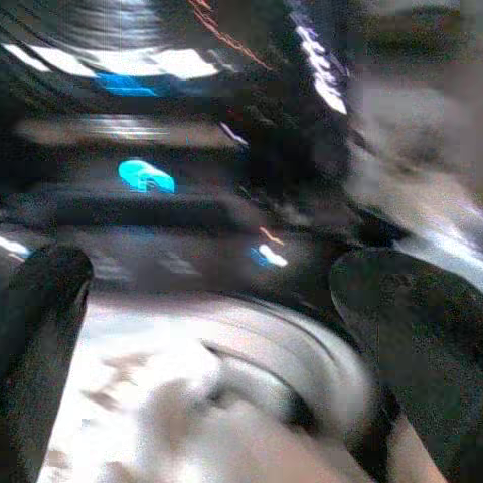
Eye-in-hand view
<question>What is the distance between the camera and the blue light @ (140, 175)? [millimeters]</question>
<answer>453 mm.</answer>
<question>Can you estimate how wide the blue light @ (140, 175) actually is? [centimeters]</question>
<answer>3 cm.</answer>
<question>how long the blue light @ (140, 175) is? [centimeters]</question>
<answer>6 cm.</answer>
